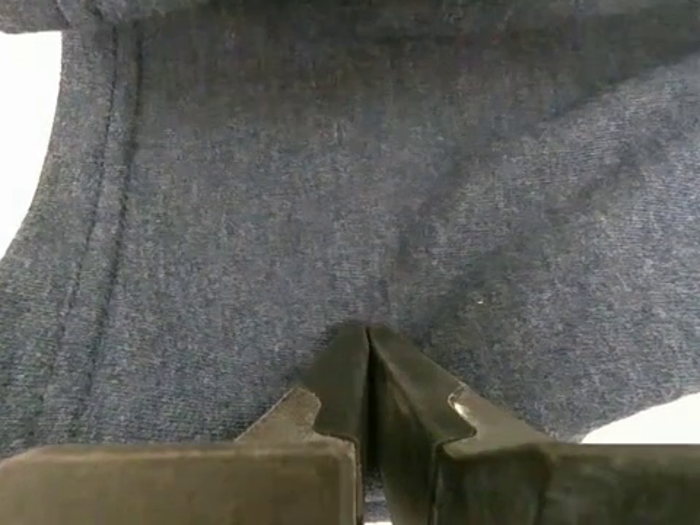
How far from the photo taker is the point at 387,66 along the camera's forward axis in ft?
0.430

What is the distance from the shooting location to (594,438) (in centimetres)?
11.1

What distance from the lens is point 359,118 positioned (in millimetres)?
127

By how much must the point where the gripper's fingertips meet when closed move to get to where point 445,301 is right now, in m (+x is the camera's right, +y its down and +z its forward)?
(0.020, -0.011, 0.003)

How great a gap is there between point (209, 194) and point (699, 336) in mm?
120

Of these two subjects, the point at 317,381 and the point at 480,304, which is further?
the point at 480,304

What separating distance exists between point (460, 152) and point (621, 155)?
0.043m

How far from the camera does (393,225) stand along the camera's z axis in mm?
119

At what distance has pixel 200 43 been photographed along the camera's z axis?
0.411ft

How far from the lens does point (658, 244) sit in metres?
0.118

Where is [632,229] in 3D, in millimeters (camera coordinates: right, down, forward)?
(69, -8, 119)

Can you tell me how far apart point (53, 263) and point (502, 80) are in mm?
126

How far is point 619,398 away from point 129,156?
5.09 inches

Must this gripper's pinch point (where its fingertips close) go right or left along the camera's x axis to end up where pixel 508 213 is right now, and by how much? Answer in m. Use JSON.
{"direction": "right", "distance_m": 0.037}

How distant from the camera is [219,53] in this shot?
125 millimetres

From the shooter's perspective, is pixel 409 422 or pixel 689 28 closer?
pixel 409 422

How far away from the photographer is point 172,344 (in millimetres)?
104

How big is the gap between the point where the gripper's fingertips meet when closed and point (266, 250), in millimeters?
33

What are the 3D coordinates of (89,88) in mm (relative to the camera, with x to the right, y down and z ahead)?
(-68, -46, 119)

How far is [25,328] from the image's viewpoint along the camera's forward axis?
100 mm

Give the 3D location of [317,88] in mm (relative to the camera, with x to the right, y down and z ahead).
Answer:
(-9, -47, 127)

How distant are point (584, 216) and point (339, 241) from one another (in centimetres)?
6.1

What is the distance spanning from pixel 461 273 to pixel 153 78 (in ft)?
0.312

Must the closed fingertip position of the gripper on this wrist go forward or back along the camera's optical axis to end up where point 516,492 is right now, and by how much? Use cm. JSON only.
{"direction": "back", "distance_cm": 6.9}
